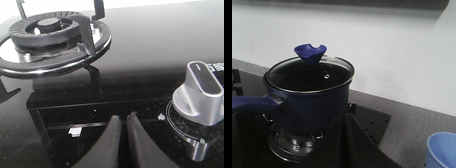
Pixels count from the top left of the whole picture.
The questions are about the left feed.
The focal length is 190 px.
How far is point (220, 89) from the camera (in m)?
0.131
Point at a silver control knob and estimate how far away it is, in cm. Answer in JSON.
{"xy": [201, 92], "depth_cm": 13.4}
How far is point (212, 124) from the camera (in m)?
0.144
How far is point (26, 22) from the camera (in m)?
0.355
